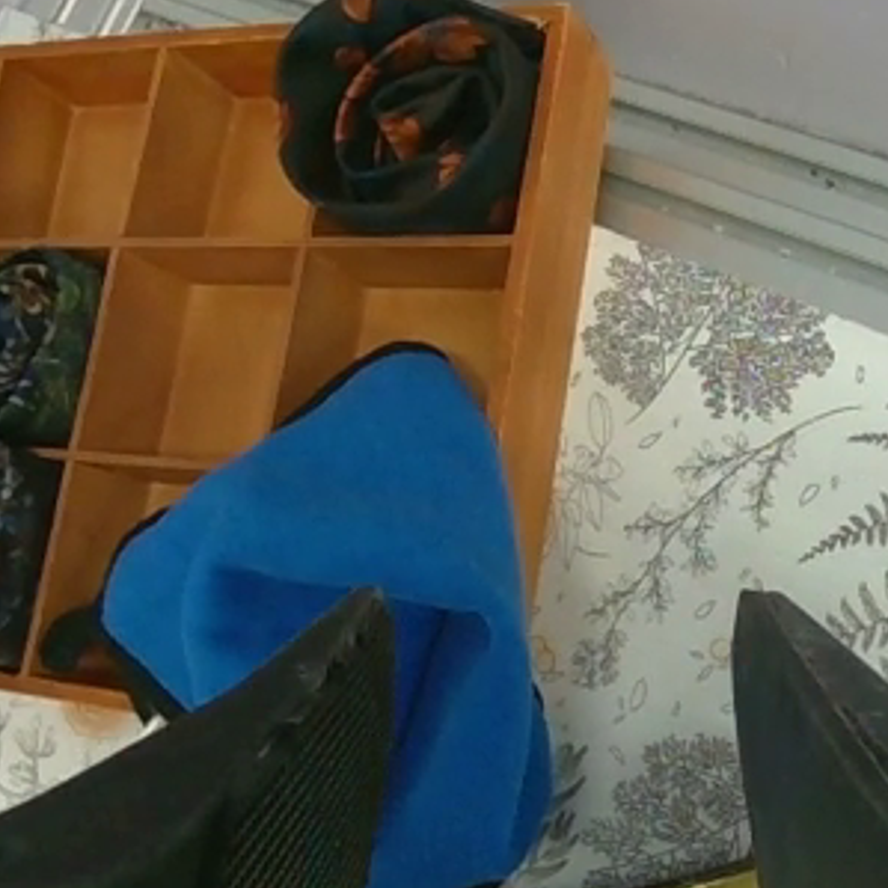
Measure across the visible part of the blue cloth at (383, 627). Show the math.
True size ≈ 13.5 cm
Edges: (244, 457), (539, 818)
Apparent size = √((539 - 244)² + (818 - 457)²) = 466 px
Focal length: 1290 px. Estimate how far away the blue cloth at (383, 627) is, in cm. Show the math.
Depth = focal length × true size / apparent size = 1290 × 13.5 / 466 = 37.4 cm
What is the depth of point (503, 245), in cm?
43.1
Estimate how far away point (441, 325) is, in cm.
48.3
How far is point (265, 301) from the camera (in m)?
0.514
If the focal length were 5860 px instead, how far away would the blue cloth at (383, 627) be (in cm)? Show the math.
Depth = focal length × true size / apparent size = 5860 × 13.5 / 466 = 169.8 cm
